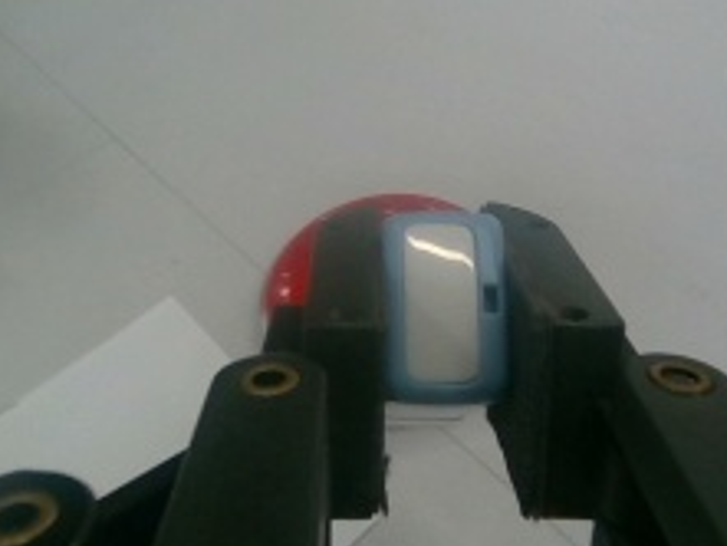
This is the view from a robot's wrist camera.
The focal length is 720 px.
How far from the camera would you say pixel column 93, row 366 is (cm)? 23.4
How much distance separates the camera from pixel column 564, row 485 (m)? 0.078
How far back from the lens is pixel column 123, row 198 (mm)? 282
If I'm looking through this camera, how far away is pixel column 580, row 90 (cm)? 28.4
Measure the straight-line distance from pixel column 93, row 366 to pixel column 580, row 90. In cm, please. 20.9
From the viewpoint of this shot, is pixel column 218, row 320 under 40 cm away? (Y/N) Y
